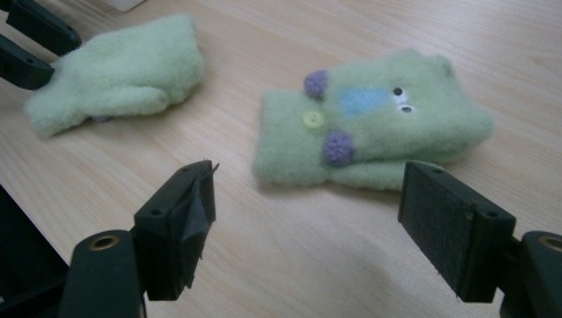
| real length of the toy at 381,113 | 0.106 m |
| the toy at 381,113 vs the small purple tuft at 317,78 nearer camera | the toy |
